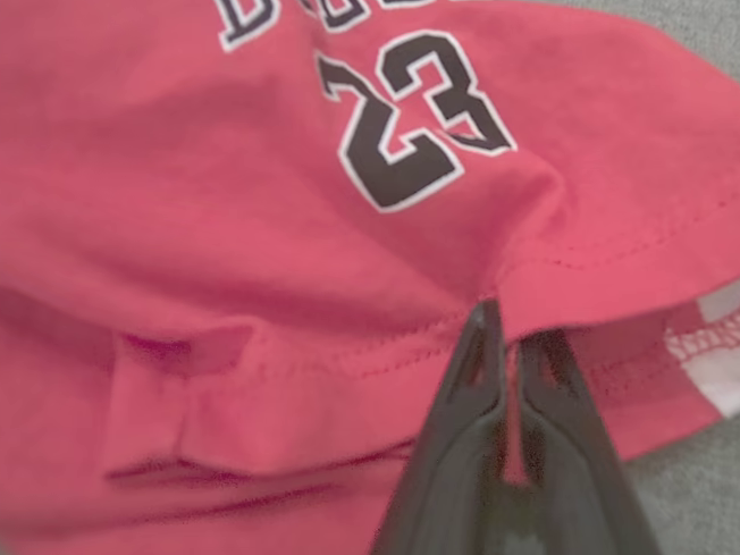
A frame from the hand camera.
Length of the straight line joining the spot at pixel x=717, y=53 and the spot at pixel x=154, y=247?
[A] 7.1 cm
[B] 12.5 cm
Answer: B
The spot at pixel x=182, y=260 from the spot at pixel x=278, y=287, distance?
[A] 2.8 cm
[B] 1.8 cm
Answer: B
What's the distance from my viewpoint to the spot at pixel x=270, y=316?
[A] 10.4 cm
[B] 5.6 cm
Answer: A
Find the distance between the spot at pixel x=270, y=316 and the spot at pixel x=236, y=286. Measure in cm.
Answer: 0.8 cm
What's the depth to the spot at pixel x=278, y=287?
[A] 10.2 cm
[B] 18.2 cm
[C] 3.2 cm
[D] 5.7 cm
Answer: A
